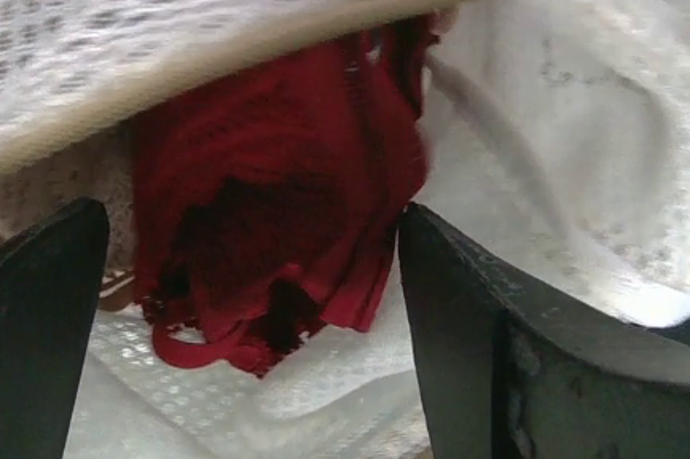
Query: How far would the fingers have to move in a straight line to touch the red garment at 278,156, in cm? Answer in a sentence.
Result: Measured at the fingertips, my distance to the red garment at 278,156 is 2.5 centimeters.
